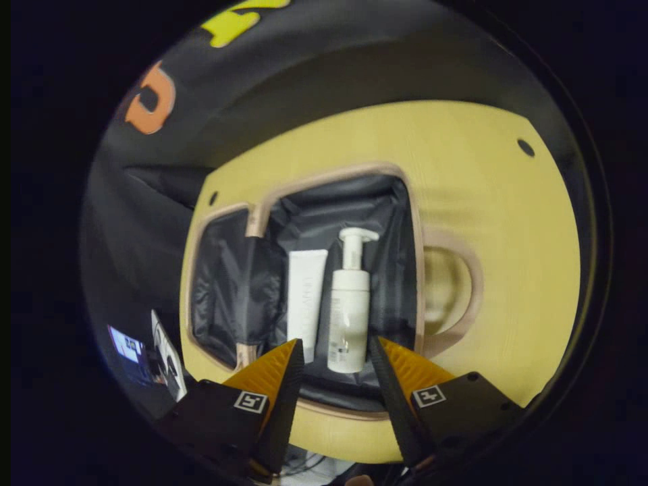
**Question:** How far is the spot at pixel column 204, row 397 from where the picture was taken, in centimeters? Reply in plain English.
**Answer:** The depth of the spot at pixel column 204, row 397 is 6.0cm.

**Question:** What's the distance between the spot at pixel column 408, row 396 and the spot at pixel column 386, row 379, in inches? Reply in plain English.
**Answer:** The actual distance between the spot at pixel column 408, row 396 and the spot at pixel column 386, row 379 is close to 0.8in.

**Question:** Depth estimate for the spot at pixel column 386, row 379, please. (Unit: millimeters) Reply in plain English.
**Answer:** Along the camera's viewing axis, the spot at pixel column 386, row 379 is 90mm out.

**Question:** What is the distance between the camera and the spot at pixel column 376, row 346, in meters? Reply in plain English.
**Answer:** The spot at pixel column 376, row 346 is at a depth of 0.125m.

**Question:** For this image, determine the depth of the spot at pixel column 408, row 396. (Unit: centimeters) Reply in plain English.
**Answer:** The z-distance from the camera to the spot at pixel column 408, row 396 is 6.9cm.

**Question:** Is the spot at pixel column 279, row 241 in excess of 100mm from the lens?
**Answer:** Yes.

